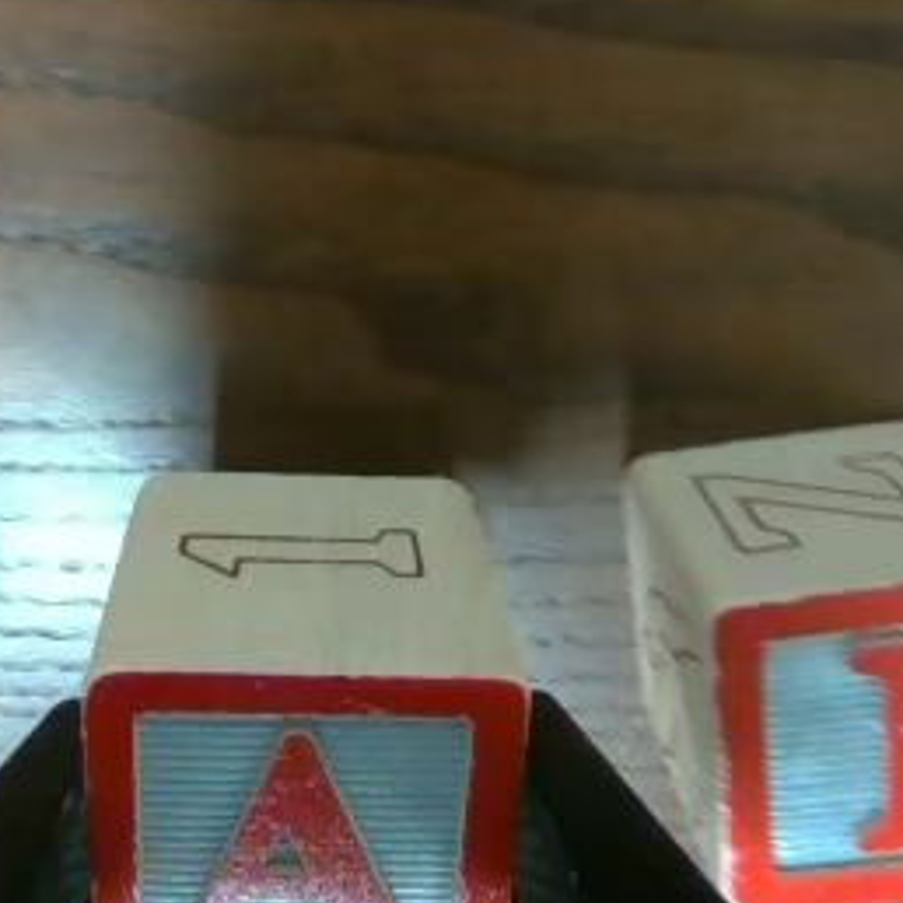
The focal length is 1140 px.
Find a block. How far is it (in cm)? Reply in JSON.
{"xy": [869, 600], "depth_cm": 8.4}
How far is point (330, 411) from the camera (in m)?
0.115
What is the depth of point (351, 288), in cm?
11.1
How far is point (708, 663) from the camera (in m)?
0.089
